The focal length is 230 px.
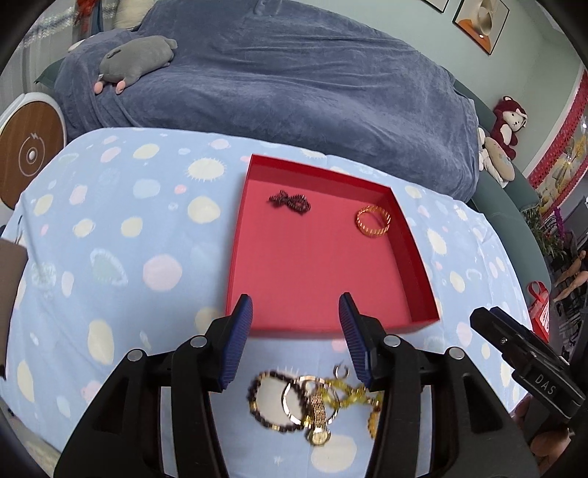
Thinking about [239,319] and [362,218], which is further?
[362,218]

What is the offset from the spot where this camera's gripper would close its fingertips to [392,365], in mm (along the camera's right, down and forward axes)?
(35, 10, -64)

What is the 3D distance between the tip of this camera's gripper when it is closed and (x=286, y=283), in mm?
127

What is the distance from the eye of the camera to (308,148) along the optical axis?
81.9cm

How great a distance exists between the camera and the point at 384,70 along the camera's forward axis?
3.055ft

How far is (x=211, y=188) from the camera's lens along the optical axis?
0.31 meters

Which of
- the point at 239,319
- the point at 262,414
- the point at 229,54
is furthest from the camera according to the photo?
the point at 229,54

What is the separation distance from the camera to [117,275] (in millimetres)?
197

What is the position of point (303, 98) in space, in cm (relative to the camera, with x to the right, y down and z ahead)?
(3.7, -56.1, 77.8)

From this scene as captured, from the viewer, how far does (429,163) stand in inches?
35.31

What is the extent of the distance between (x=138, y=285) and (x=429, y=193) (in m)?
0.63

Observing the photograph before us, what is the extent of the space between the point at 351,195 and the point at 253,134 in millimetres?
554

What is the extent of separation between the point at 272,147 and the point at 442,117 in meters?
1.23

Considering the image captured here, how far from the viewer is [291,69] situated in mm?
887

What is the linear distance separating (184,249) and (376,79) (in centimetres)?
125.0

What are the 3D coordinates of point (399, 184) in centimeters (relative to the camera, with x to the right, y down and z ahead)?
(24.7, -12.8, 48.3)

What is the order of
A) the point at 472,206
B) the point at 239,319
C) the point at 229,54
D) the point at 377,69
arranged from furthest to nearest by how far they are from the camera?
the point at 472,206
the point at 377,69
the point at 229,54
the point at 239,319

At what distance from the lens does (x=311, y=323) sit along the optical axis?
0.23 m

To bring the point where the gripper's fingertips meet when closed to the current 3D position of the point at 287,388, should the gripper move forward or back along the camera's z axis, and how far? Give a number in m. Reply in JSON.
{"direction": "forward", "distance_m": 0.055}

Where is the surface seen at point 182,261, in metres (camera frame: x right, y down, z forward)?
(-0.127, 0.026, 0.235)

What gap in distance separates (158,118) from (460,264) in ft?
3.39

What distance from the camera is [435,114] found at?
3.306ft

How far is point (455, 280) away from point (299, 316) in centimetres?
31.7

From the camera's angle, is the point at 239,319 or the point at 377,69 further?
the point at 377,69

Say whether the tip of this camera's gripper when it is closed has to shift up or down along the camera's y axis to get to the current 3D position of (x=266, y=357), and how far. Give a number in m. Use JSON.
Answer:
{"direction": "down", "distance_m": 0.081}

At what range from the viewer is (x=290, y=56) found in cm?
86.0
